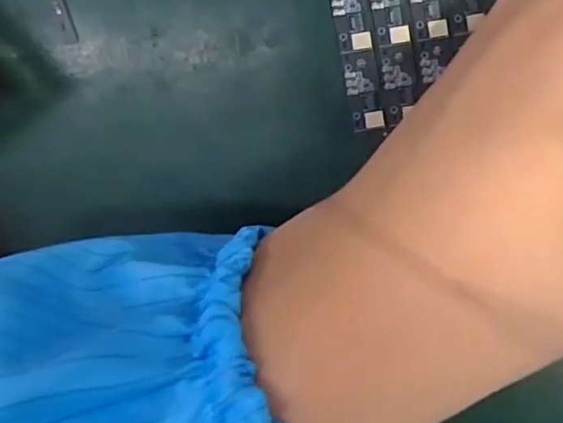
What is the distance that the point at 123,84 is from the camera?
0.647 feet

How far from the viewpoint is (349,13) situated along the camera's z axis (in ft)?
0.58

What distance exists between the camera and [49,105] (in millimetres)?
202

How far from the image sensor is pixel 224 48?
7.46 inches

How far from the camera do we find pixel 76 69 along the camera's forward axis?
19.7cm

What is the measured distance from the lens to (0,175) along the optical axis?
21.3 cm

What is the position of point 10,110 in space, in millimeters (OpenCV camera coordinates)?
(-82, -34, 204)

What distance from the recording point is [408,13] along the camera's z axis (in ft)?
0.57

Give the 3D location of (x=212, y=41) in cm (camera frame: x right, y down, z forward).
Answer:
(-2.0, -5.5, 19.0)

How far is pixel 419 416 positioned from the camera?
117 millimetres

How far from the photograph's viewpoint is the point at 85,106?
201 mm

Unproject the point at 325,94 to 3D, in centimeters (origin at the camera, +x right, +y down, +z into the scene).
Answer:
(1.5, -3.8, 18.6)
